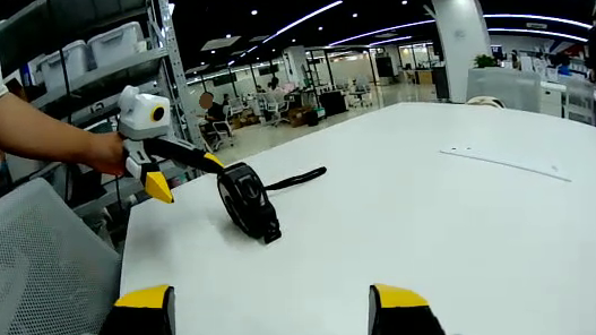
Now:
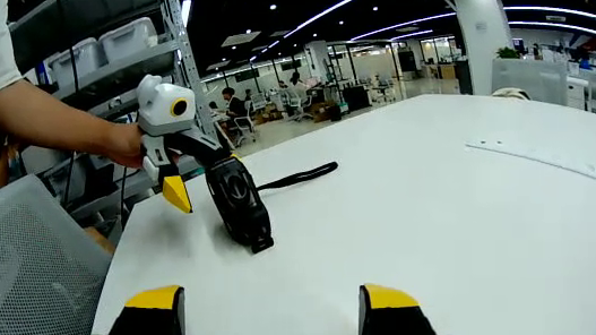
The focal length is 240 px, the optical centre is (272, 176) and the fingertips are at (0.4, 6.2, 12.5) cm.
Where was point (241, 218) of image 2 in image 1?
[252, 215]
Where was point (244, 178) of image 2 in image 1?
[256, 180]
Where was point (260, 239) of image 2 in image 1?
[271, 231]
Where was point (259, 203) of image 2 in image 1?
[267, 202]
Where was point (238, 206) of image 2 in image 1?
[250, 204]
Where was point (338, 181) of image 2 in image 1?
[327, 185]
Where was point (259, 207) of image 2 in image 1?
[267, 206]
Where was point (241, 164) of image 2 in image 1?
[250, 168]
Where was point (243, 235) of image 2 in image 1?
[255, 230]
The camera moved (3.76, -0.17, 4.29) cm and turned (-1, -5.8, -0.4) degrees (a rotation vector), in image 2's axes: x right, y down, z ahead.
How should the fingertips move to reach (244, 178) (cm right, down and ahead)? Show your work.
Same point in image 1: (256, 180)
Lens distortion: small
Corrected for the turn = (256, 180) rotated by (1, 5.8, 0.4) degrees = (280, 176)
Shift in x = 280 - 244 = 36 px
Pixels from centre = 280 - 272 = 8 px
Depth = (focal length * move right - pixels from centre * move ahead) / shift = (240 * 3.76 - 8 * 4.29) / 36 = (902.4 - 34.32) / 36 = 868.08 / 36 = 24.1 cm
Right of the camera = (x - centre x) * depth / focal length = (244 - 272) * 24.1 / 240 = -2.8 cm
Down from the camera = (y - centre y) * depth / focal length = (178 - 176) * 24.1 / 240 = 0.2 cm
From the fingertips = (right, down, depth) - fingertips = (-2.8, 0.2, 24.1) - (0.4, 6.2, 12.5) = (-3.2, -6.0, 11.6) cm
Between the fingers? no
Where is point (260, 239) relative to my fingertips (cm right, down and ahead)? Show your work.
Same point in image 1: (271, 231)
Lens distortion: small
Corrected for the turn = (271, 231) rotated by (1, 5.8, 0.4) degrees = (295, 227)
Shift in x = 295 - 260 = 35 px
Pixels from centre = 295 - 272 = 23 px
Depth = (focal length * move right - pixels from centre * move ahead) / shift = (240 * 3.76 - 23 * 4.29) / 35 = (902.4 - 98.67) / 35 = 803.73 / 35 = 23.0 cm
Right of the camera ≈ -1.2 cm
Down from the camera ≈ 6.2 cm
From the fingertips = (right, down, depth) - fingertips = (-1.2, 6.2, 23.0) - (0.4, 6.2, 12.5) = (-1.6, 0.0, 10.5) cm
Between the fingers? no
